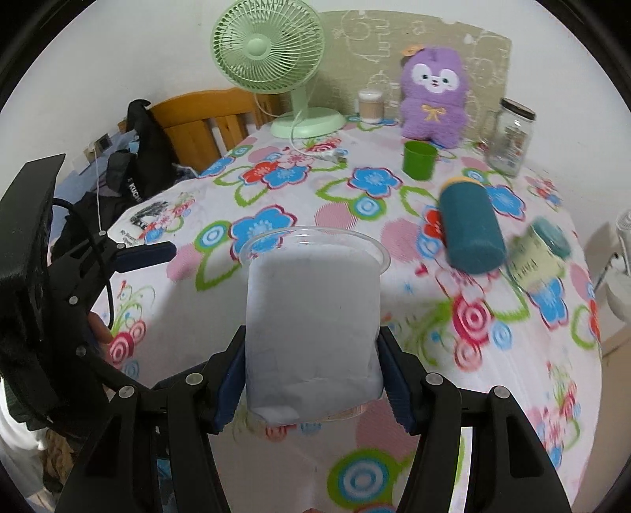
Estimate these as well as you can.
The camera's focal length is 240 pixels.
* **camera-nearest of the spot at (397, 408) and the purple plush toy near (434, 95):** spot at (397, 408)
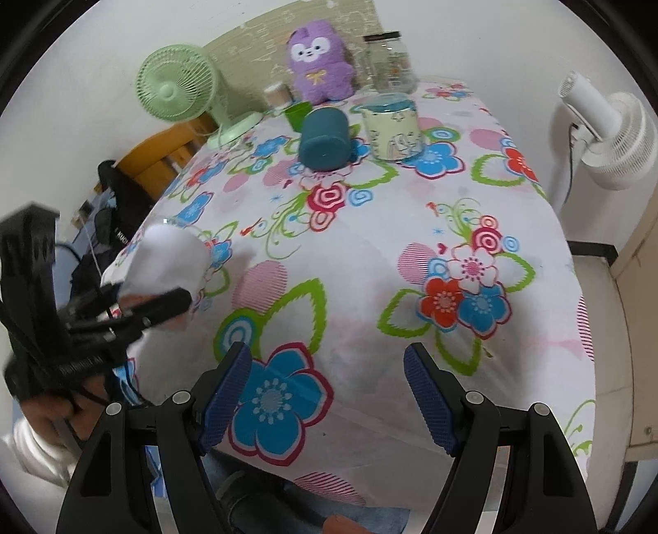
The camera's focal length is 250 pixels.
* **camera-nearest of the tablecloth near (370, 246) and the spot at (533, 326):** spot at (533, 326)
